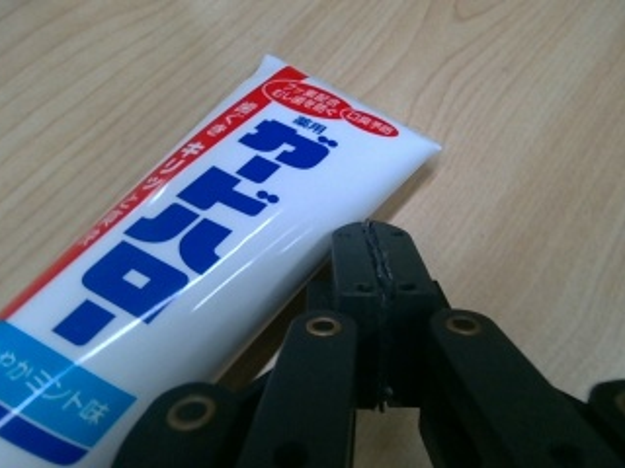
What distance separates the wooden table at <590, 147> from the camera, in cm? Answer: 12.8 cm.
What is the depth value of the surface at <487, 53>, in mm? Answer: 142 mm.
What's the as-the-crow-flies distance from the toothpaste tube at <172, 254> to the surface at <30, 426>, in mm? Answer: 41 mm.
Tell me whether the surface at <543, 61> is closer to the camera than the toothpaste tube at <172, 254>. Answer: No.
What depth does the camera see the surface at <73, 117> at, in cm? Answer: 13.6 cm.
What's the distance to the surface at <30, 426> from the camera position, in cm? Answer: 7.8 cm.
